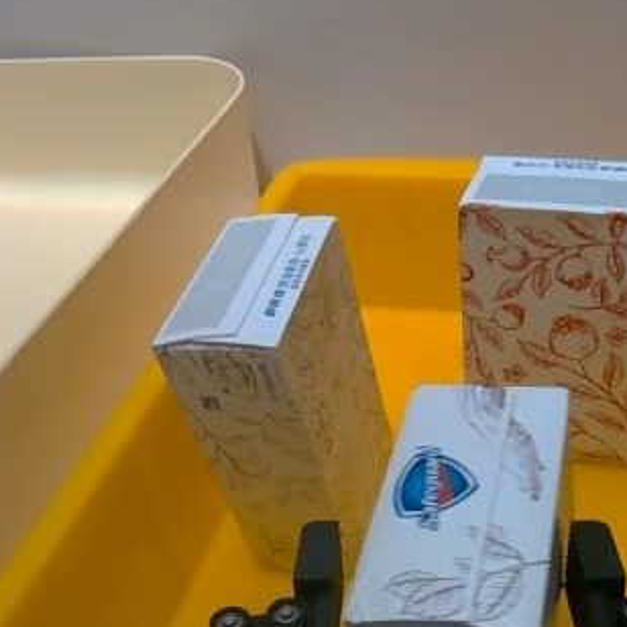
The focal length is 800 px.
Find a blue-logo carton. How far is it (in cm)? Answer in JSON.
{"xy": [467, 528], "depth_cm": 15.2}
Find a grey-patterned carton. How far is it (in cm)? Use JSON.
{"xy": [273, 383], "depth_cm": 20.2}
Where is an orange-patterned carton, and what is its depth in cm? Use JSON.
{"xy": [564, 302], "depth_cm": 24.7}
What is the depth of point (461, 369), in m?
0.34
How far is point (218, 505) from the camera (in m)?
0.28
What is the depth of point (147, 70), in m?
0.43
